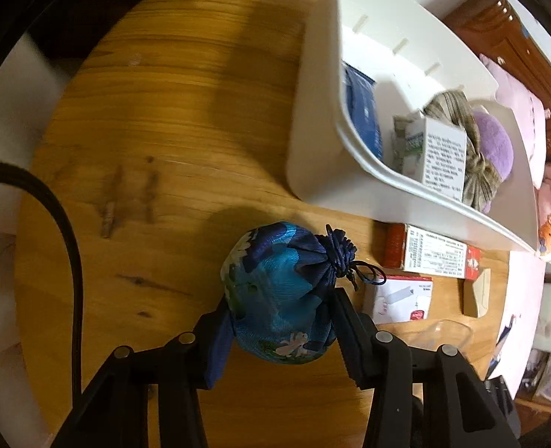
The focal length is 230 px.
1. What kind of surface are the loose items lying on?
They are lying on a brown wooden tabletop.
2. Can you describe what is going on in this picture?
A black gripper is reaching toward a dark blue floral pouch on a wooden table. Next to it is a pale open bin holding more items, including a white box and something purple. A few small items, including a red and white box, lie on the table beside the bin.
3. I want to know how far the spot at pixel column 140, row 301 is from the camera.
About 12.1 cm.
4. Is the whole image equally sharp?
No, some parts are blurry.
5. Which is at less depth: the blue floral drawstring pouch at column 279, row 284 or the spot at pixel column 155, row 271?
The blue floral drawstring pouch at column 279, row 284.
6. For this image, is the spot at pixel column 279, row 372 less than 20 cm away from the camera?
Yep.
